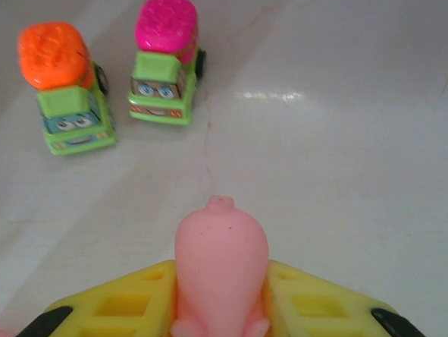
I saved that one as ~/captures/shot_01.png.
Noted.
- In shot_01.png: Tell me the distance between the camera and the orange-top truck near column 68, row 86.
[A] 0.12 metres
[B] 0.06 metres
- A
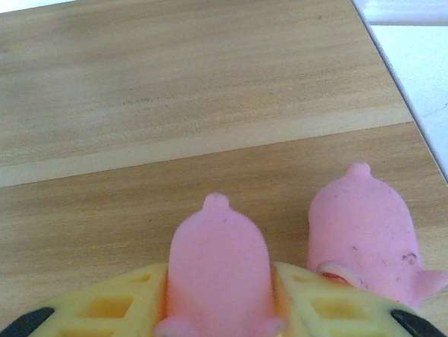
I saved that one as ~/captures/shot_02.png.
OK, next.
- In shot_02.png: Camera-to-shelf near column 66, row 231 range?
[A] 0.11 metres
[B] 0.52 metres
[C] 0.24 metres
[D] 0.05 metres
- A
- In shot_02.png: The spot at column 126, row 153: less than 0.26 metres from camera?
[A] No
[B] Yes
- B
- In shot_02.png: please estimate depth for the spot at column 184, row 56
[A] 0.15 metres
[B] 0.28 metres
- A
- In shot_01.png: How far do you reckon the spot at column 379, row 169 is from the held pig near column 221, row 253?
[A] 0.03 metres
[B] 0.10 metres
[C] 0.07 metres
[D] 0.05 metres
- B
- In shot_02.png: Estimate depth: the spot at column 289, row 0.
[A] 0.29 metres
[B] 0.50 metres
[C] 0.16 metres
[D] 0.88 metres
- C
